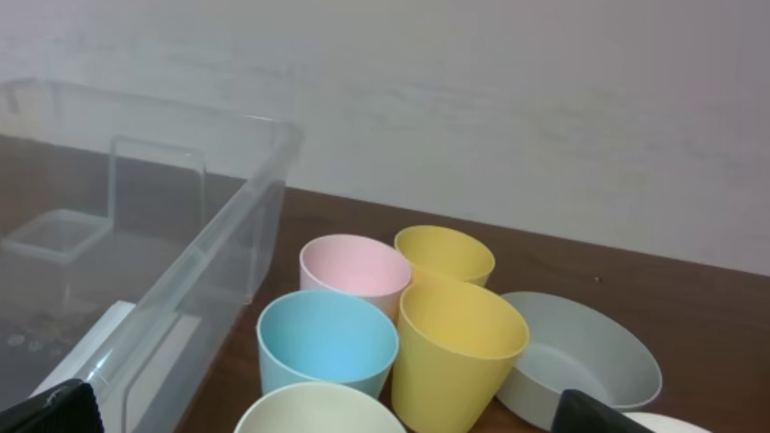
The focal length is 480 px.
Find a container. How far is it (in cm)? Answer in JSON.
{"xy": [67, 226], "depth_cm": 46.5}
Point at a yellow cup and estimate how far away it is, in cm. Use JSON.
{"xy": [460, 325], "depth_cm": 32.2}
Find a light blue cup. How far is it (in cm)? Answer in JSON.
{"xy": [328, 334], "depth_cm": 29.6}
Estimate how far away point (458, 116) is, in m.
0.55
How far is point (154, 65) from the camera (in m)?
0.58
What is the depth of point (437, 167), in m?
0.58
